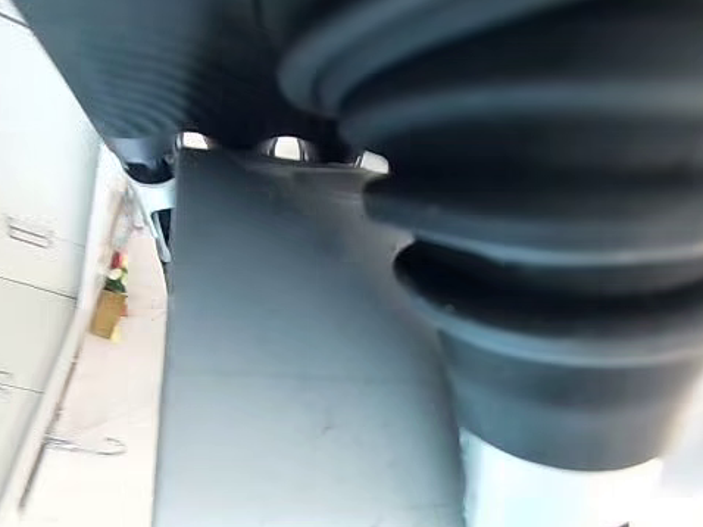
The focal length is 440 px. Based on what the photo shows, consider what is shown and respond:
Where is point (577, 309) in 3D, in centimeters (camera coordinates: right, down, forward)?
(2.7, 0.6, 5.5)

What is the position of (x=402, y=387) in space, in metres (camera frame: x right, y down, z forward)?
(0.009, 0.023, 0.080)

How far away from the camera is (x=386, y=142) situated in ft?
0.210

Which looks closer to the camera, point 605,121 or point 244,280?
point 605,121

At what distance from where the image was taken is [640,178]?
52mm

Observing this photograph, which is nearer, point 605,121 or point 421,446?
point 605,121

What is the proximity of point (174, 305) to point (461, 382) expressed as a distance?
0.050 metres

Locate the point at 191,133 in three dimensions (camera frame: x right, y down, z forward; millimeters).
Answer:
(-33, -27, 93)

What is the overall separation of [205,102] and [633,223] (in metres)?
0.071

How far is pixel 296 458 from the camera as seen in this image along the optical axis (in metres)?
0.073

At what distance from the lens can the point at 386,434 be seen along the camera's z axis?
7.7 cm

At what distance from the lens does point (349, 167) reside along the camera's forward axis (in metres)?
0.094

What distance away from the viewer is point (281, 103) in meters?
0.086

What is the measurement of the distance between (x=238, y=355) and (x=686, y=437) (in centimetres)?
8.6

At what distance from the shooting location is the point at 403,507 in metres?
0.075

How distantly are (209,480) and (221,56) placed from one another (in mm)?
69

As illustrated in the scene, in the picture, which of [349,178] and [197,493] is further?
[349,178]

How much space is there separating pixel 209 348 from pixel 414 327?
0.121 feet

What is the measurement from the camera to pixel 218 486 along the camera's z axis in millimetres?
70

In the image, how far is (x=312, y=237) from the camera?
0.282ft
